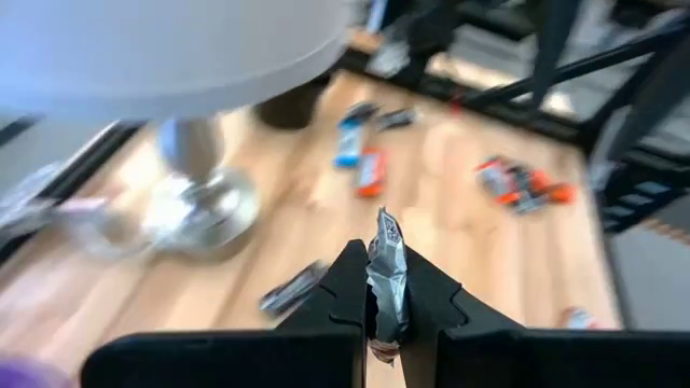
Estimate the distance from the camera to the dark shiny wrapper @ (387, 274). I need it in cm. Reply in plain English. The estimated depth of the dark shiny wrapper @ (387, 274) from the camera is 8 centimeters.
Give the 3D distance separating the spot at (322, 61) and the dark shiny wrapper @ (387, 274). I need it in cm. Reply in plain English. Straight-line distance, the spot at (322, 61) to the dark shiny wrapper @ (387, 274): 14 centimeters.
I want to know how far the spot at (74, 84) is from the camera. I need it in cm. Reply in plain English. The distance from the camera to the spot at (74, 84) is 14 centimeters.
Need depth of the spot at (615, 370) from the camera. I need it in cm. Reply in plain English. Measured from the camera, the spot at (615, 370) is 4 centimeters away.
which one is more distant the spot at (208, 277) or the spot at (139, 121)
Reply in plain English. When the spot at (208, 277) and the spot at (139, 121) are compared by camera distance, the farther is the spot at (208, 277).
